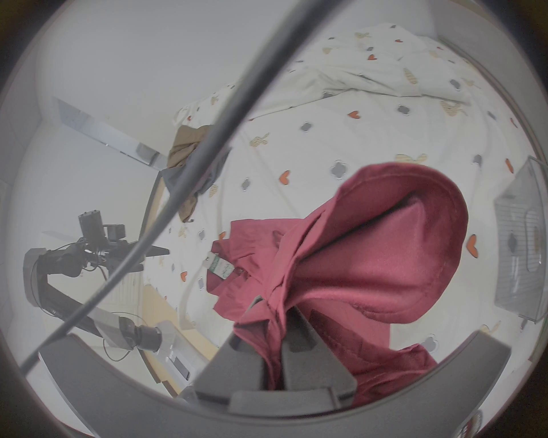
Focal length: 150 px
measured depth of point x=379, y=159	26.5 cm
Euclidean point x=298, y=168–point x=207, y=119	79.2 cm
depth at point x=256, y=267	31.9 cm
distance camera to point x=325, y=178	32.5 cm
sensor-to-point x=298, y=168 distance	37.1 cm
